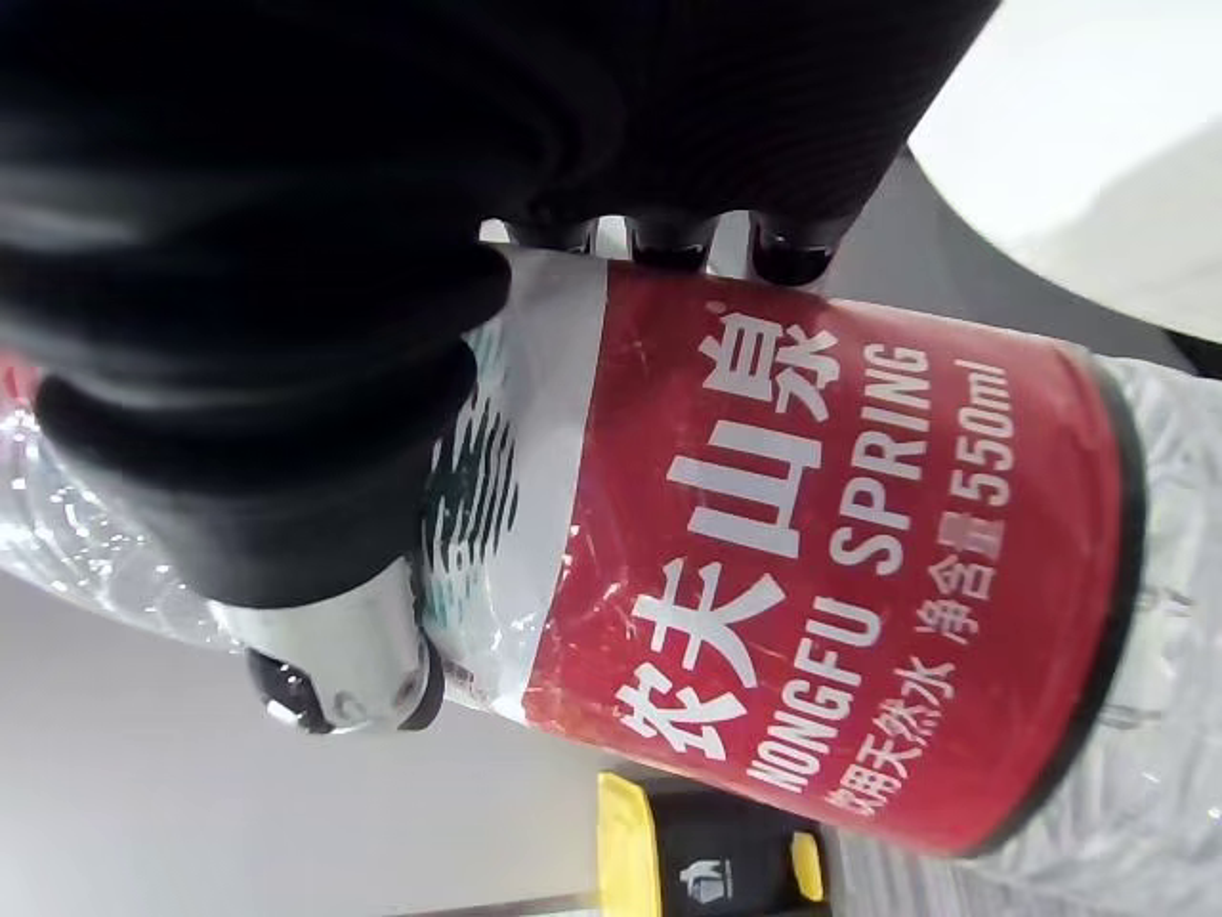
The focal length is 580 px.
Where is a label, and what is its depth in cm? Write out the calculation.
Position in the image: (833, 600)
Edges: (573, 511), (1110, 619)
Size in the image = √((1110 - 573)² + (619 - 511)²) = 548 px
True size ≈ 7.0 cm
Depth = focal length × true size / size in the image = 580 × 7.0 / 548 = 7.4 cm
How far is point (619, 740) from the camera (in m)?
0.089
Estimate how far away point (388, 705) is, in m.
0.089
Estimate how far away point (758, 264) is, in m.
0.108
